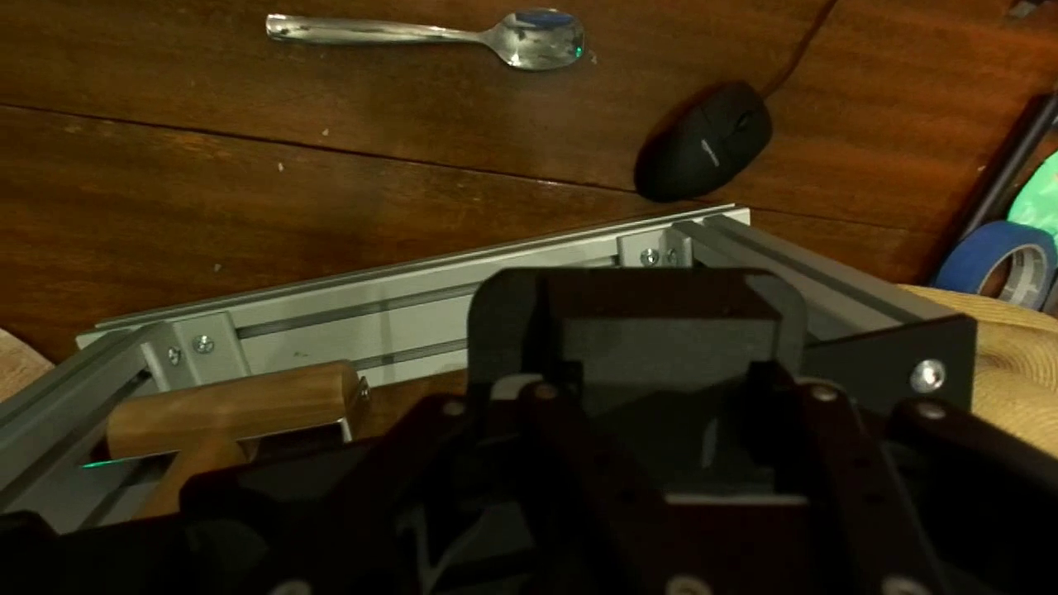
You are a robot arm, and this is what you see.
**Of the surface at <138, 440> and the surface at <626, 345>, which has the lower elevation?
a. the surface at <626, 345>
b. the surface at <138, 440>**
b

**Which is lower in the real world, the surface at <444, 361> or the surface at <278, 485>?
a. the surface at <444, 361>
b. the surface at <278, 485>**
a

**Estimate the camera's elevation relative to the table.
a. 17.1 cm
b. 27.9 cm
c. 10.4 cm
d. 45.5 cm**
d

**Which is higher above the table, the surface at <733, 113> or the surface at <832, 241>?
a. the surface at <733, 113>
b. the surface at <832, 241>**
a

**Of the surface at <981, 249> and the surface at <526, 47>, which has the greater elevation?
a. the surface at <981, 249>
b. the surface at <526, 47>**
a

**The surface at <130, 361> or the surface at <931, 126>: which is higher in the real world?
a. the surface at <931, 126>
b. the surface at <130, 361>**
b

